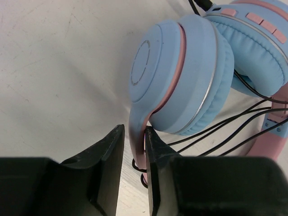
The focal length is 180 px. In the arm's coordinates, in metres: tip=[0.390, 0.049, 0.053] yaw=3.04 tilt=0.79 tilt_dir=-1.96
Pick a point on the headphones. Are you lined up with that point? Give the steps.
Headphones: pixel (180, 76)
Spot straight below the gripper: (134, 129)
Error right in the picture ~ 0.016 m
Error up in the picture ~ 0.042 m
Picture right, in the arm's axes = (cos(yaw), sin(yaw)) = (cos(3.04), sin(3.04)) = (-0.995, 0.101)
Picture up, in the arm's axes = (-sin(yaw), cos(yaw)) = (-0.101, -0.995)
Move = error right * picture right + error up * picture up = 0.016 * (-0.995, 0.101) + 0.042 * (-0.101, -0.995) = (-0.020, -0.040) m
New position = tip + move = (0.390, 0.049) + (-0.020, -0.040) = (0.370, 0.009) m
Length of the move = sqrt((-0.020)**2 + (-0.040)**2) = 0.045 m
Lined up (within 0.02 m)? 0.045 >= 0.02, so no
